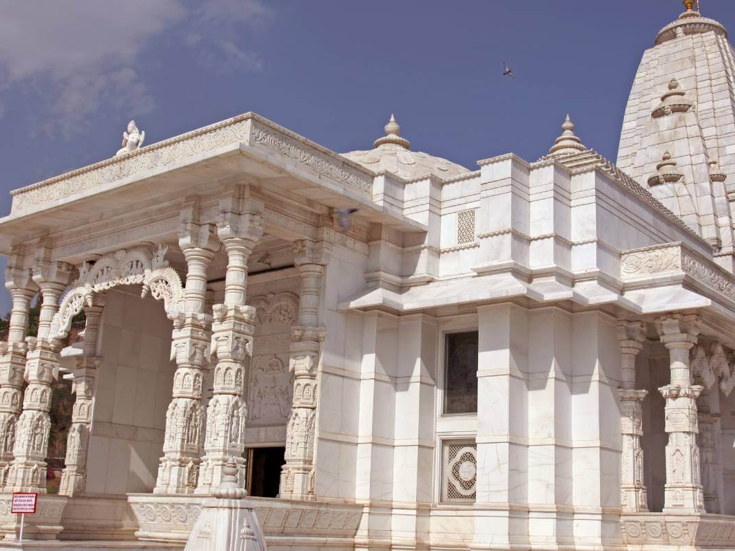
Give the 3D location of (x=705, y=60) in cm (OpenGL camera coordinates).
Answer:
(1282, 813, -3531)

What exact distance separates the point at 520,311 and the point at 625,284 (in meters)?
2.41

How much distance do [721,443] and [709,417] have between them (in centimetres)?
168

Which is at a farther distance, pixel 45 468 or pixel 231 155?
pixel 45 468

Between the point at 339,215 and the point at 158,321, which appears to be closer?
the point at 339,215

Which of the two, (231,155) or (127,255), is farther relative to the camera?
(127,255)

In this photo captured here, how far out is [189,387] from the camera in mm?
15186

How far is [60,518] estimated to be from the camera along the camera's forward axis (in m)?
17.6

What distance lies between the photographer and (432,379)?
1760cm

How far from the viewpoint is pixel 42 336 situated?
60.6 ft

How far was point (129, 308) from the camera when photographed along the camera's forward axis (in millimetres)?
20447

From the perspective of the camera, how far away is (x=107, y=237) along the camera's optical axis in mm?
18024

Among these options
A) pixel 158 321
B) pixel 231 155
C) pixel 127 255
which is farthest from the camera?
pixel 158 321

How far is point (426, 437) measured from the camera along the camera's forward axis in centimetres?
1712

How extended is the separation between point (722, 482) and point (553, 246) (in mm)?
6908

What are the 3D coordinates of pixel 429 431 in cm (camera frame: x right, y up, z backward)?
(115, -289, -1726)

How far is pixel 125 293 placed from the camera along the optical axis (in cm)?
2040

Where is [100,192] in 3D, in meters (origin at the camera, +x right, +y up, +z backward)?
(-4.73, 1.47, -16.52)

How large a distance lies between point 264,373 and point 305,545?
470 cm

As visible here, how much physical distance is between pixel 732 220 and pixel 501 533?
2004 centimetres

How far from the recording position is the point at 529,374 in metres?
16.5

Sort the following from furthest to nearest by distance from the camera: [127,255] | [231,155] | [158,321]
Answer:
[158,321], [127,255], [231,155]

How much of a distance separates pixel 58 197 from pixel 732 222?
22.5 m
